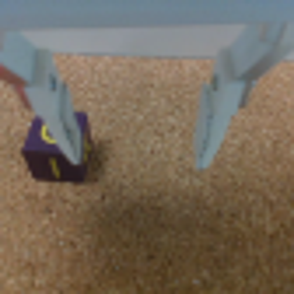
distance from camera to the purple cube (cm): 23
